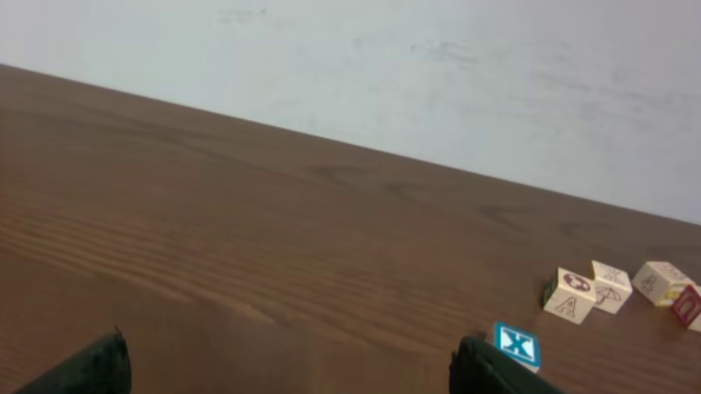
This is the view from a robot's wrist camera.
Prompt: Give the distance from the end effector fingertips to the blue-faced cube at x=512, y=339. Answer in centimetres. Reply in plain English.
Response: From the end effector fingertips to the blue-faced cube at x=512, y=339 it is 26.5 cm.

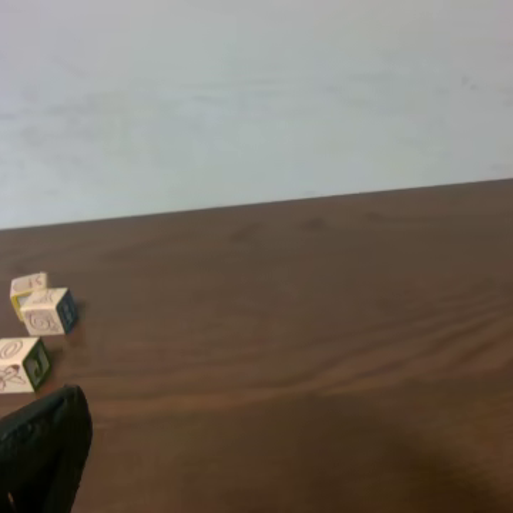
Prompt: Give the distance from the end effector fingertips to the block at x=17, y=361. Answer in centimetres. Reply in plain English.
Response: From the end effector fingertips to the block at x=17, y=361 it is 31.3 cm.

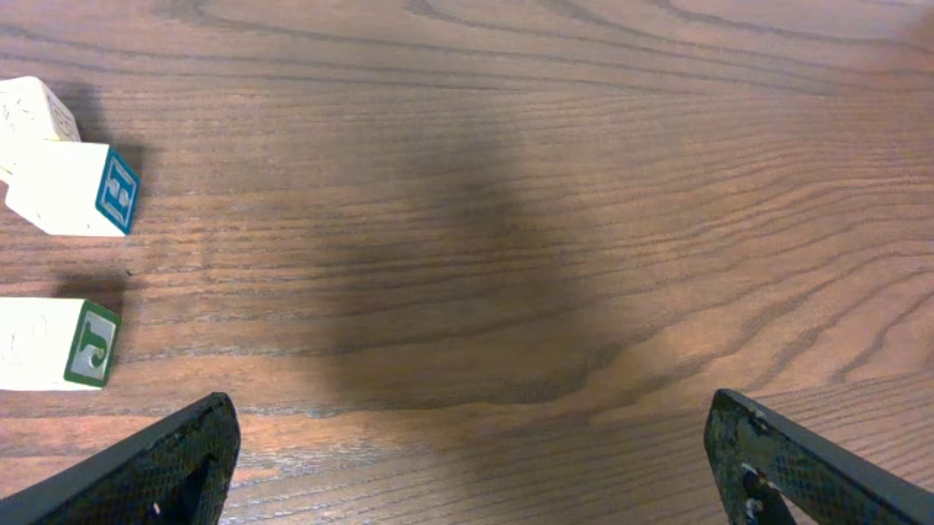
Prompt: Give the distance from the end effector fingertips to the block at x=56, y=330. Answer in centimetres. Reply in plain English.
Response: From the end effector fingertips to the block at x=56, y=330 it is 16.4 cm.

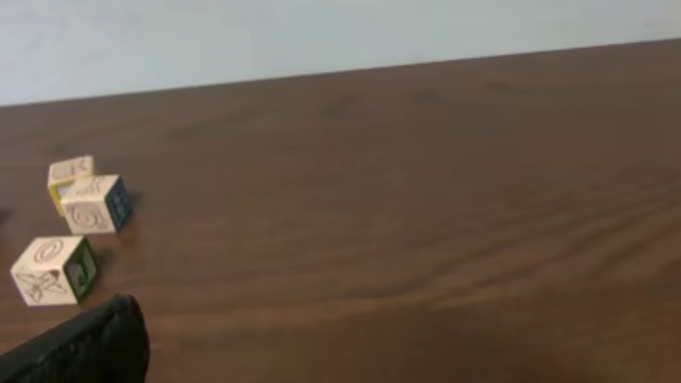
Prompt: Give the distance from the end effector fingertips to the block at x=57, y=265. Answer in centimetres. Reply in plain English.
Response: From the end effector fingertips to the block at x=57, y=265 it is 31.3 cm.

